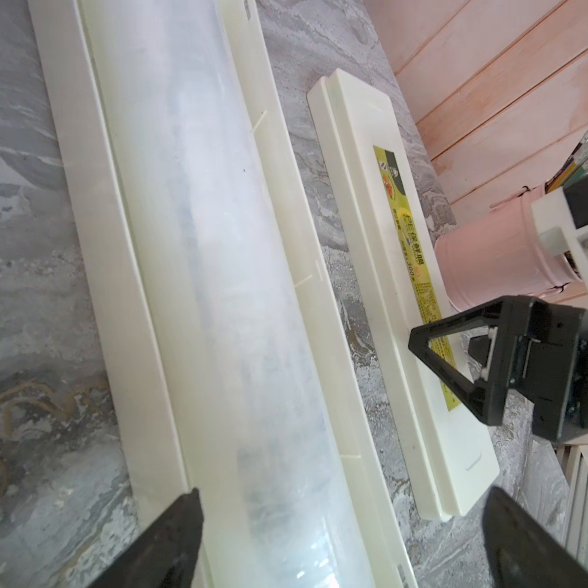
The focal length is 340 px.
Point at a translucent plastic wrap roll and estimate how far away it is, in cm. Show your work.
Position in the image: (284, 545)
Endpoints: (154, 323), (292, 286)
Size in the image = √((292 − 154)² + (323 − 286)²) = 143 px
Actual size ≈ 5.1 cm
Depth = focal length × actual size ÷ size in the image = 340 × 5.1 ÷ 143 = 12.1 cm
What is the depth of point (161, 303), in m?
0.115
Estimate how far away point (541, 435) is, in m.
0.182
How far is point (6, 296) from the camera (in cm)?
13.3
